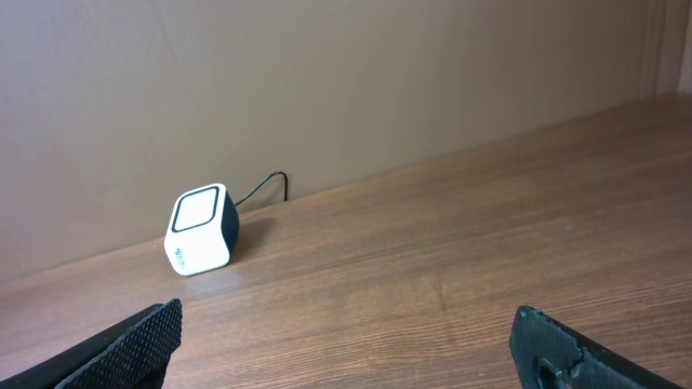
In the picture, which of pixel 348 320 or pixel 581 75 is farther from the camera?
pixel 581 75

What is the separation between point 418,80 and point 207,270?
0.442 meters

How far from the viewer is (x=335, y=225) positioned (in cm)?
52.2

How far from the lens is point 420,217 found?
0.472 meters

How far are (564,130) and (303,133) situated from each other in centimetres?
43.3

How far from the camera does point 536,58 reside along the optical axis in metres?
0.555

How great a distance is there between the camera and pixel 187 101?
579 mm

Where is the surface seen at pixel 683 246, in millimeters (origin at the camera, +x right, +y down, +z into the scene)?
(300, 47, 306)

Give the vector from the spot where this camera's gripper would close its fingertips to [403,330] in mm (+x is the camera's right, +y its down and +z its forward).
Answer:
(56, 89, 223)

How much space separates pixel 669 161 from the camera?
41.5 cm

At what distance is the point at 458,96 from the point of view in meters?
0.581

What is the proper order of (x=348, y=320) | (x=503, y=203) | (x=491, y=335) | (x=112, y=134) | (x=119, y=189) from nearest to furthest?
(x=491, y=335) < (x=348, y=320) < (x=503, y=203) < (x=112, y=134) < (x=119, y=189)

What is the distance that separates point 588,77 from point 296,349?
1.995ft

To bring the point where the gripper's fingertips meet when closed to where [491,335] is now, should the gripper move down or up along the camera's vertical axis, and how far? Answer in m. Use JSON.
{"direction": "down", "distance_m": 0.082}

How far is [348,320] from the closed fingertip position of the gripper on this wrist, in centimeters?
27.1

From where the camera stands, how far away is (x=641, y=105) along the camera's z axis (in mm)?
569

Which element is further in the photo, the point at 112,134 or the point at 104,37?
the point at 112,134

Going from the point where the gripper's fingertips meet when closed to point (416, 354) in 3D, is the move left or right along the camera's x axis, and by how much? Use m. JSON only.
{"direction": "right", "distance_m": 0.062}

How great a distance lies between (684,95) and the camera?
55.2 cm

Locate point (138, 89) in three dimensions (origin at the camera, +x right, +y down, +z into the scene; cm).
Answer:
(-33.3, -17.1, 57.0)

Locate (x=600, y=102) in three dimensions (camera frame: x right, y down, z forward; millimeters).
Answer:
(436, -154, 586)

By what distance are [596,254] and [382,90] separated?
1.241 ft

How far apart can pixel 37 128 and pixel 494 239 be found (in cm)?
74.1

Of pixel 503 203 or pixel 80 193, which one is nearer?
pixel 503 203

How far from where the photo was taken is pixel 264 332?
37.1 cm

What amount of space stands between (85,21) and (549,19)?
27.75 inches

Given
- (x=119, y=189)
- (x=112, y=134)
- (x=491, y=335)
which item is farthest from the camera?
(x=119, y=189)
